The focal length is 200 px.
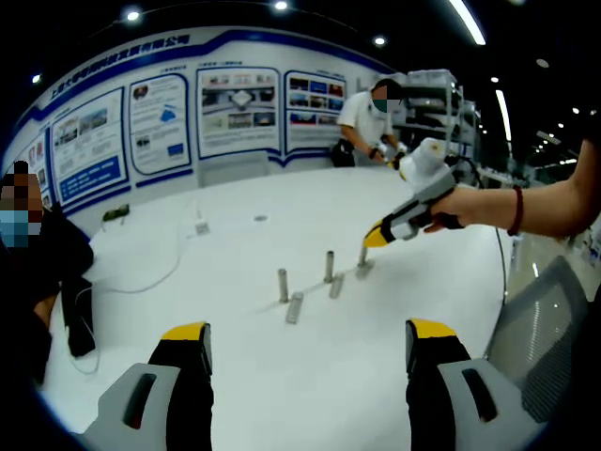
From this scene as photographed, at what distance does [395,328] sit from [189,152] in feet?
7.347

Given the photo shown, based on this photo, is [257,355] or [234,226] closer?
[257,355]

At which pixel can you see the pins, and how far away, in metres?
(282,285), 0.274 metres

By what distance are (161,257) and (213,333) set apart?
27.3cm

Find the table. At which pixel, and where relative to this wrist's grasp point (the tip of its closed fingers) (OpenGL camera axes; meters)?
(310, 211), offset (0.014, 0.115, -0.502)

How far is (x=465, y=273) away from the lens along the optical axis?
31.5cm

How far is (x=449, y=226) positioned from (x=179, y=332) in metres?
0.347

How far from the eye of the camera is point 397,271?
347 mm

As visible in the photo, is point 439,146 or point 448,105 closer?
point 439,146

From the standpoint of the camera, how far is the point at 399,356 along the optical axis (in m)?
0.191

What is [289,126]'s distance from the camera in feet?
7.217

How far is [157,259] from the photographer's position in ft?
1.223

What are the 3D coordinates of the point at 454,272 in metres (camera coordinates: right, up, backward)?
(0.312, -0.089, -0.324)

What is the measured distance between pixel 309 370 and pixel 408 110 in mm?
2927

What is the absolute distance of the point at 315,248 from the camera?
1.406 ft

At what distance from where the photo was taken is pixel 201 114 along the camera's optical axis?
1.620 meters

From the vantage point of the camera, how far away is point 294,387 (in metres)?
0.168

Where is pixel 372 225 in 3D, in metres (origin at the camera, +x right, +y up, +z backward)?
(0.188, 0.014, -0.532)

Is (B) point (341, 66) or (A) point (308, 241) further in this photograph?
(B) point (341, 66)
